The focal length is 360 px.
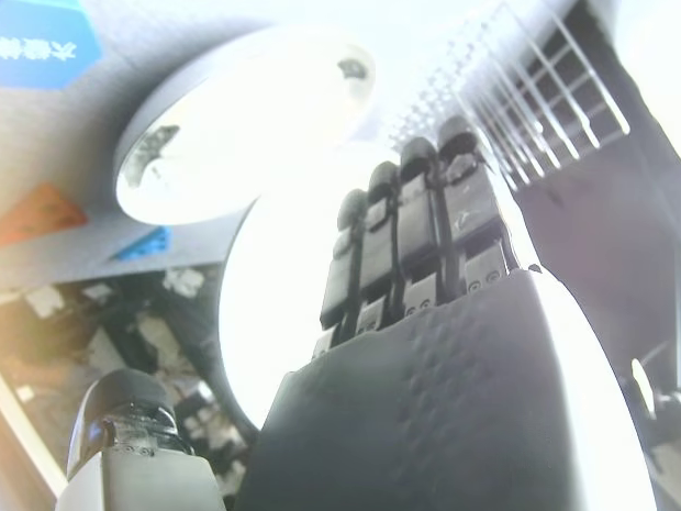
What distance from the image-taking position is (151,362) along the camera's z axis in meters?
2.102

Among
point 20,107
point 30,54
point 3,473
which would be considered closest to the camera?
point 30,54

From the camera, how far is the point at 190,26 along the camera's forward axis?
167 millimetres

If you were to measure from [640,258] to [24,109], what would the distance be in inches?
28.59

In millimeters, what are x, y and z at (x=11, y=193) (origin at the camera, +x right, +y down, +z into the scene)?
(-170, -32, 196)

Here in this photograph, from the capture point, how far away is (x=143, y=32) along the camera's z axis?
0.512 feet

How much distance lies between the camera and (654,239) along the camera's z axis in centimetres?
53.1

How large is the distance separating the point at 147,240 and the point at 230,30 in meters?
0.227

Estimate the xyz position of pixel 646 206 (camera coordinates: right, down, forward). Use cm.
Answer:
(47.6, -7.8, 53.1)

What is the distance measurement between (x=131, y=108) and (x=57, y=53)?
0.094 m

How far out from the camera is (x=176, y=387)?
2128 mm

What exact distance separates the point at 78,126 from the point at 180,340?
221.1cm

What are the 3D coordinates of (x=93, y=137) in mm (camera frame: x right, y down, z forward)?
(-126, -60, 196)

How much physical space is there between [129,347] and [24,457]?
183.9cm

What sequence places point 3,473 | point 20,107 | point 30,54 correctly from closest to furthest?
point 30,54 < point 20,107 < point 3,473

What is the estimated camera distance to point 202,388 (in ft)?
7.145

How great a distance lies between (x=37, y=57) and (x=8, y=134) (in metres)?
0.087

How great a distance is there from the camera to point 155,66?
0.577ft

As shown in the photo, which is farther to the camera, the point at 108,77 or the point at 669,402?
the point at 669,402

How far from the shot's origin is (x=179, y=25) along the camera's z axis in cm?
16.2

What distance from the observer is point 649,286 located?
21.18 inches

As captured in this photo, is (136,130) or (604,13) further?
(604,13)

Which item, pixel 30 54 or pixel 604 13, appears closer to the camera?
pixel 30 54
